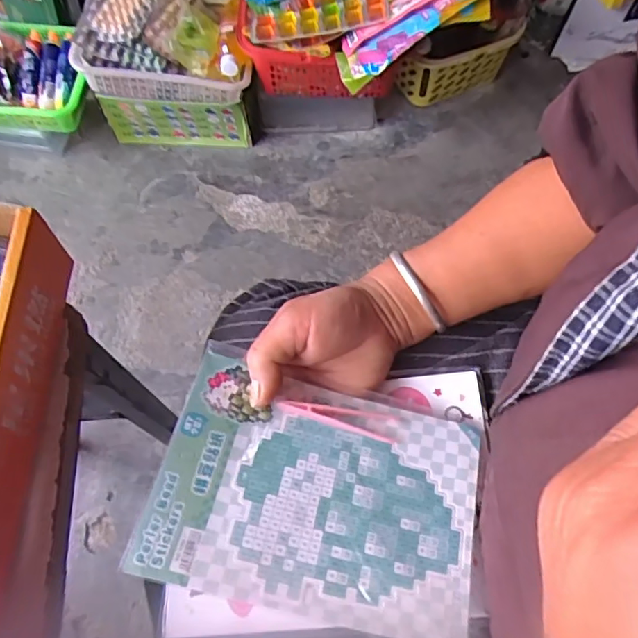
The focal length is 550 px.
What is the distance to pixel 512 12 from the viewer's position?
35.11 inches

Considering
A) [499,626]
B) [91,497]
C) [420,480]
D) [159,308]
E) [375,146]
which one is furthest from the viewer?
[375,146]

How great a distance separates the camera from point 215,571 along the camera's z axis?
0.289m

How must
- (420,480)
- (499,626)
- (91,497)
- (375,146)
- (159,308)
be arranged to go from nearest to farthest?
1. (499,626)
2. (420,480)
3. (91,497)
4. (159,308)
5. (375,146)

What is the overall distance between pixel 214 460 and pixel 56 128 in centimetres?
78.0

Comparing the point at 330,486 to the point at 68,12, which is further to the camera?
the point at 68,12

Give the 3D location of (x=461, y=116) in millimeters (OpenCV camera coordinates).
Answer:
(262, -373, 1006)

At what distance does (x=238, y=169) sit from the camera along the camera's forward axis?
983 millimetres

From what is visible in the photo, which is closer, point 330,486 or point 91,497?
point 330,486

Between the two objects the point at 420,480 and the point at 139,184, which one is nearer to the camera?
the point at 420,480

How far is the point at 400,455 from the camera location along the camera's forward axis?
13.28 inches

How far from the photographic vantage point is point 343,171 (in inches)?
39.01

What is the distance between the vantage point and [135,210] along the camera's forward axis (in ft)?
3.151

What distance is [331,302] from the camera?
0.332 m

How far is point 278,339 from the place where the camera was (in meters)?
0.327

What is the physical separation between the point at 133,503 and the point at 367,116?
73.3cm

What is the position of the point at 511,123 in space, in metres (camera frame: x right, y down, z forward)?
(0.353, -0.358, 0.997)

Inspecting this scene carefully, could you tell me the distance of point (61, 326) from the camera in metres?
0.402

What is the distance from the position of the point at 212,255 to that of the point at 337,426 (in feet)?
2.080

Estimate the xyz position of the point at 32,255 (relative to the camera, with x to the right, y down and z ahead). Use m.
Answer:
(-0.184, -0.041, 0.368)

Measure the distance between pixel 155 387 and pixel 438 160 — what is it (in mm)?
621

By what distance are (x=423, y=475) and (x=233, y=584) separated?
0.402 feet

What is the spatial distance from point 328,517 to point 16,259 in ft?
0.801
